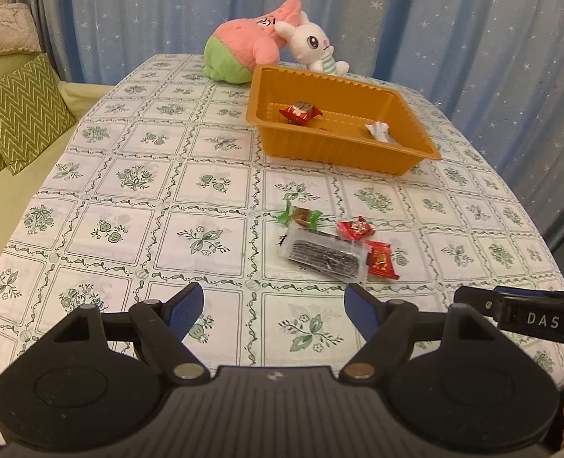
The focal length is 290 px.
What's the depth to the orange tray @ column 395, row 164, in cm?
about 38.8 cm
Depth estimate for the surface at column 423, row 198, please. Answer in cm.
about 38.8 cm
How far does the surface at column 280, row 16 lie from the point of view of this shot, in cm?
about 49.2 cm
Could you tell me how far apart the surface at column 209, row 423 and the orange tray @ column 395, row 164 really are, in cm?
about 40.6 cm
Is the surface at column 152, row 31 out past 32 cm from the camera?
yes
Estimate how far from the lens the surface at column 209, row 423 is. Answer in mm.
about 45 mm
